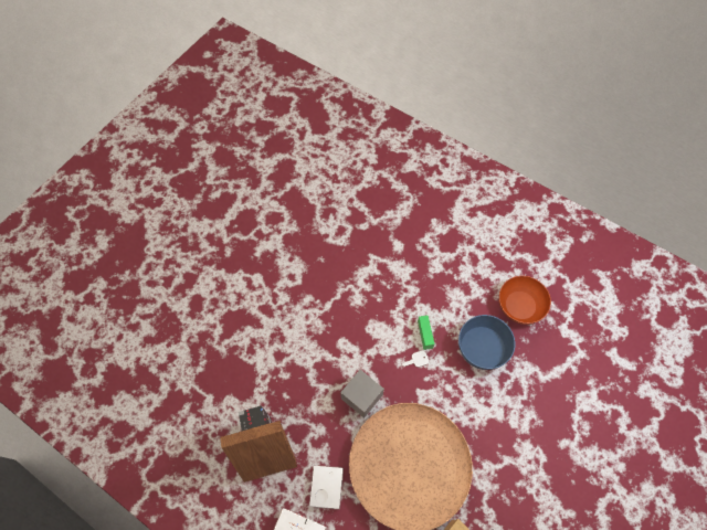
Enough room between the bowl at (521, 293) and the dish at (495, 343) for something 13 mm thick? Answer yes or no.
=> yes
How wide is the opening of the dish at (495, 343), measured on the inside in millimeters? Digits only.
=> 102
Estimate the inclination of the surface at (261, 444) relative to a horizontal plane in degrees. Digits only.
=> 75
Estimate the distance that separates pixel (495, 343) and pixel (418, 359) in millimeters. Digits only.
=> 155
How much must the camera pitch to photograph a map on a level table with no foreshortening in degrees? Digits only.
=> 25
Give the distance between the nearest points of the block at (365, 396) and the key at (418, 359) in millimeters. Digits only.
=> 69
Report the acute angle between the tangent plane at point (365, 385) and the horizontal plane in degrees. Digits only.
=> 0
